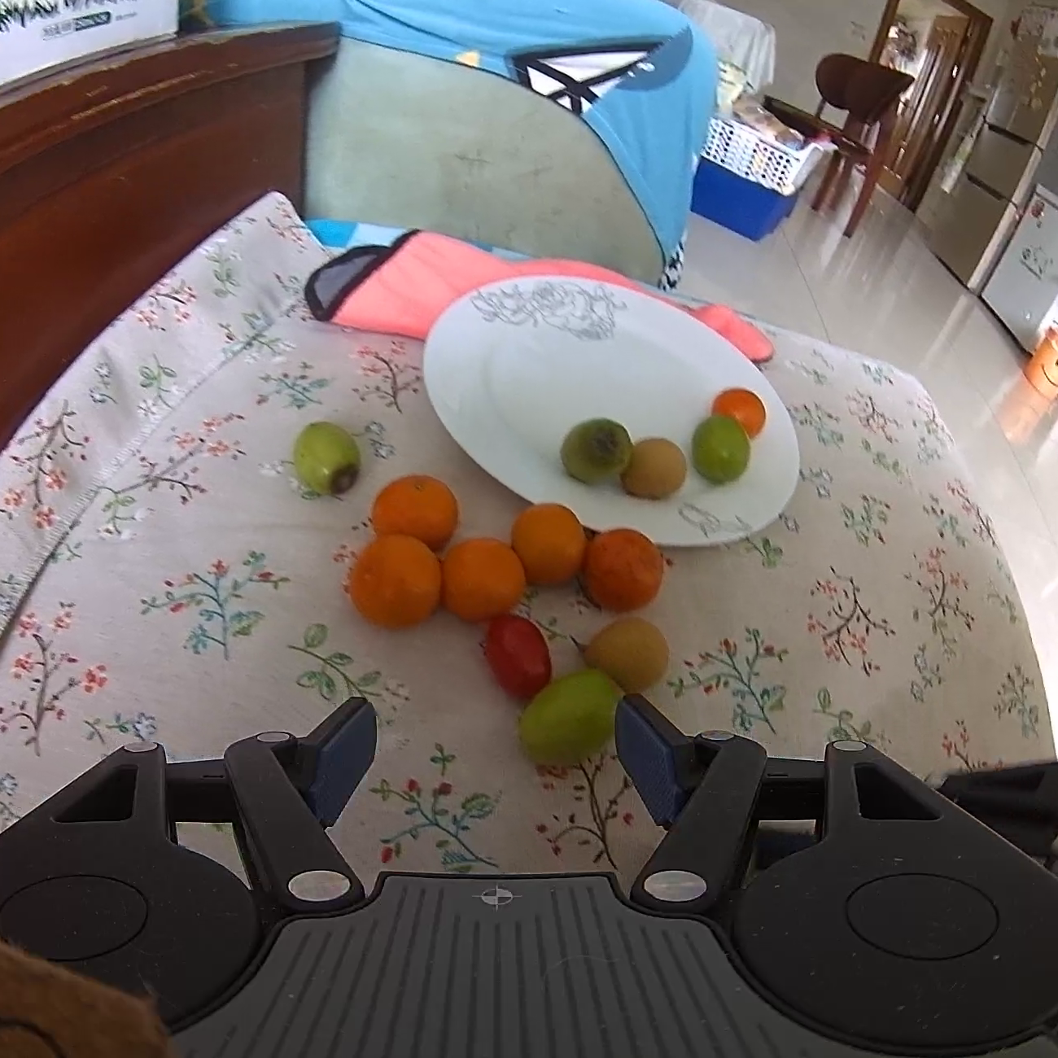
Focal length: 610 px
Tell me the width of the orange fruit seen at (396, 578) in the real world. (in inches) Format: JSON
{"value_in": 1.3}
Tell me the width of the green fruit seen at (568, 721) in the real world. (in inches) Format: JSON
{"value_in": 1.4}
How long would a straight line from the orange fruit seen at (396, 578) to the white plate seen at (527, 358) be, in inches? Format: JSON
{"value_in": 6.7}
